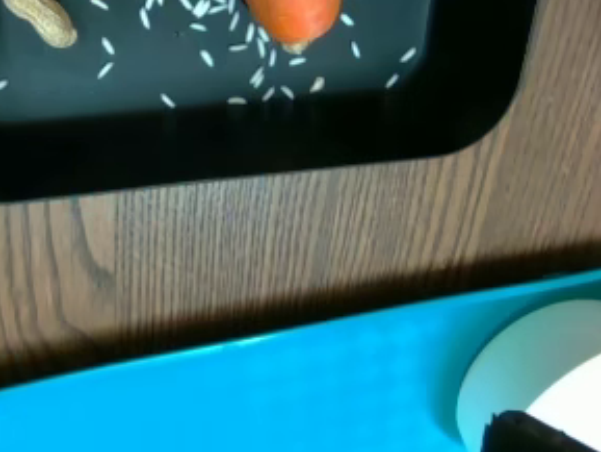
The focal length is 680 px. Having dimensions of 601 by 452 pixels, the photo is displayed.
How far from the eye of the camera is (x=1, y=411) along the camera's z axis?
0.869ft

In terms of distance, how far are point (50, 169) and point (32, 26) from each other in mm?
46

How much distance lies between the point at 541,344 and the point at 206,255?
15.8cm

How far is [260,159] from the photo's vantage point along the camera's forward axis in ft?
0.722

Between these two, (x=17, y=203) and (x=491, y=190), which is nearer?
(x=17, y=203)

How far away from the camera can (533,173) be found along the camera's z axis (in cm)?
30.8

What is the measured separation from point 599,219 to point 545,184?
39mm

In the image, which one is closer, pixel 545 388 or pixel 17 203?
pixel 17 203

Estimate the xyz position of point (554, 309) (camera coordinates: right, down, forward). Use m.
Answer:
(0.113, 0.037, 0.339)

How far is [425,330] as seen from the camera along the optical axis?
32.9cm

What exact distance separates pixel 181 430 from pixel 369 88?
17.0cm

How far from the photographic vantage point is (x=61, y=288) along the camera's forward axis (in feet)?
0.823

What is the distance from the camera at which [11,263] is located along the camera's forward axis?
0.238 m

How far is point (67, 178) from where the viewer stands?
0.198 m

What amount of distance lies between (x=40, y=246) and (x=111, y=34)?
0.084 m

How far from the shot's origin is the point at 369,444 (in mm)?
355

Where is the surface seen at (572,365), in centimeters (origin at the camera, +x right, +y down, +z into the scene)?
(11.0, 5.8, 31.1)

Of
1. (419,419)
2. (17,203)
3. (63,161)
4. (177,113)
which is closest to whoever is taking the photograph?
(17,203)

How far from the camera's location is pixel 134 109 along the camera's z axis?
22.5 centimetres

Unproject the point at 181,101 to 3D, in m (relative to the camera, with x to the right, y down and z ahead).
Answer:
(-0.041, -0.043, 0.230)

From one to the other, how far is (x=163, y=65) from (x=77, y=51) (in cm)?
2.9

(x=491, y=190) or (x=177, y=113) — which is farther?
(x=491, y=190)

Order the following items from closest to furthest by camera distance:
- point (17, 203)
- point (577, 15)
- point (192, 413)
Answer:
1. point (17, 203)
2. point (577, 15)
3. point (192, 413)
